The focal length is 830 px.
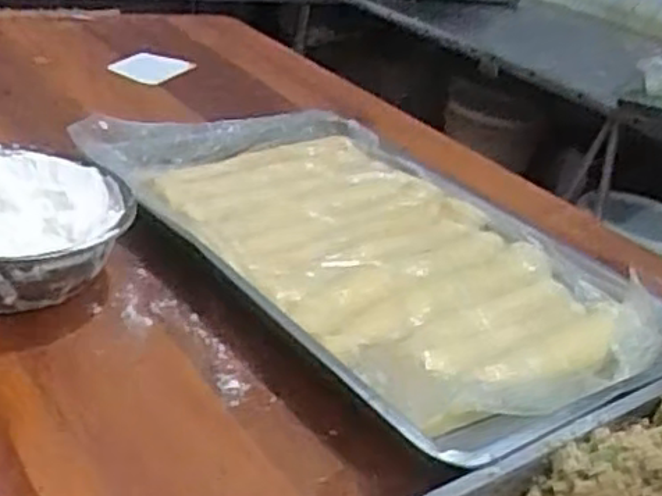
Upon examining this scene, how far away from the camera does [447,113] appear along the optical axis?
2.433m

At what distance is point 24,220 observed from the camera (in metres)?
0.766

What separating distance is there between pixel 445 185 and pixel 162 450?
548 millimetres

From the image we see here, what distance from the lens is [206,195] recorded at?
91.0 cm

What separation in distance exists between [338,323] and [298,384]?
0.070 m

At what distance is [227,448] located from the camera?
612mm

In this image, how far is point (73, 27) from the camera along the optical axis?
4.971 ft

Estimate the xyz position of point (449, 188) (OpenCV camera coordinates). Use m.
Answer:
(0.144, -0.073, 1.011)

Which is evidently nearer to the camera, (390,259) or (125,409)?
(125,409)

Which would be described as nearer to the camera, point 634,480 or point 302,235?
point 634,480

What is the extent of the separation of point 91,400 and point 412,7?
1769 mm

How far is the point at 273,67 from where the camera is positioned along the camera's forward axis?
5.184 ft

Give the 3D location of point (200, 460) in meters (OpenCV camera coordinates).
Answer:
(-0.094, 0.154, 0.594)

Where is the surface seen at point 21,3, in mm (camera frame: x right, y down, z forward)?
(-694, -549, 1821)

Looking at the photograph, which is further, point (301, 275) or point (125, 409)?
point (301, 275)

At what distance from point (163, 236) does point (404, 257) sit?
244 millimetres

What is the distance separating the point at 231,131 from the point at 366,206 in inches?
8.40

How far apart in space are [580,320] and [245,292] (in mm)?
322

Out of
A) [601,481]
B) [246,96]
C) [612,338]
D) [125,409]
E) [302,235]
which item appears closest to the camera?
[601,481]

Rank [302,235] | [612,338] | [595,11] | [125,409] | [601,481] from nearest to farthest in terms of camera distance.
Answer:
[601,481] < [125,409] < [612,338] < [302,235] < [595,11]

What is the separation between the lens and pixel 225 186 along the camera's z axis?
0.936 m

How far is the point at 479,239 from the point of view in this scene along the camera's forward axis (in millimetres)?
907

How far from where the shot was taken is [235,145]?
3.371 feet
